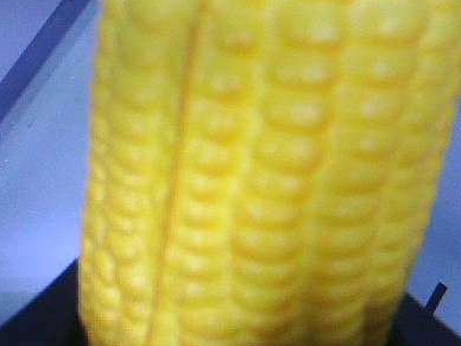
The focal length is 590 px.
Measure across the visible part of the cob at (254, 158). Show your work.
Physical span ≈ 4.6 cm
Edges: (91, 146), (439, 172)
Apparent span = √((439 − 91)² + (172 − 146)²) = 349 px
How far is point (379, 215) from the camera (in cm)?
7.4
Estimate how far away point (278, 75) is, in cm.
6.6
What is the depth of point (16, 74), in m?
1.178
